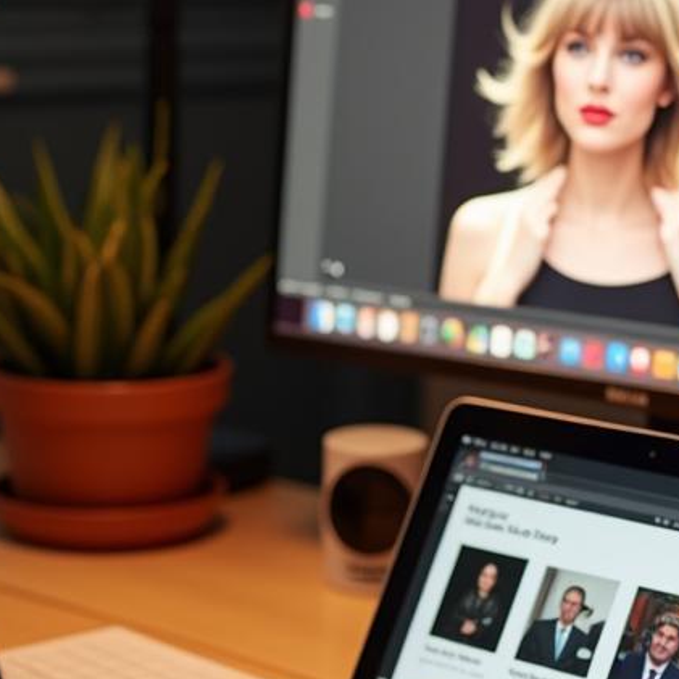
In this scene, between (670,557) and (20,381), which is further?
(20,381)

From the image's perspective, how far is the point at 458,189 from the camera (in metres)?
1.48

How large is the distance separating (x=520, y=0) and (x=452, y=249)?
18 cm

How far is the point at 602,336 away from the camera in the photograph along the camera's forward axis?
1431 mm

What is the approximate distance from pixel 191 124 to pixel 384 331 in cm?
129

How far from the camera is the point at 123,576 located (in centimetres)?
155

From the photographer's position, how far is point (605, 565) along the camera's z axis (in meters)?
1.14

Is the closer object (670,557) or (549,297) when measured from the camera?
(670,557)

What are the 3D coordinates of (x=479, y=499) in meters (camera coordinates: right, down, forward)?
(0.08, 0.09, 1.20)

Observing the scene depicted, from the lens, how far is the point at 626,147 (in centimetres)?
140

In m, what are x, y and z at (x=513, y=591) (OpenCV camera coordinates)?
(0.09, 0.14, 1.17)

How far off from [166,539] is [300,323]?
0.20m

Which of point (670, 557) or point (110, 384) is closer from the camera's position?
point (670, 557)

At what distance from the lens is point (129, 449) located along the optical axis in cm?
161

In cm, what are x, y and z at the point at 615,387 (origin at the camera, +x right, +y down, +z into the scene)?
(18, 3, 143)

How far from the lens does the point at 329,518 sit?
5.01ft

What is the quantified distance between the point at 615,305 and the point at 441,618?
321 millimetres

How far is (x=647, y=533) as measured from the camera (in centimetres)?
113

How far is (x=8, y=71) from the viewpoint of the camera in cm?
245

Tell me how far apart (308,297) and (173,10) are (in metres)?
0.40

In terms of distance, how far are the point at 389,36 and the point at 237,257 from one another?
4.49 ft
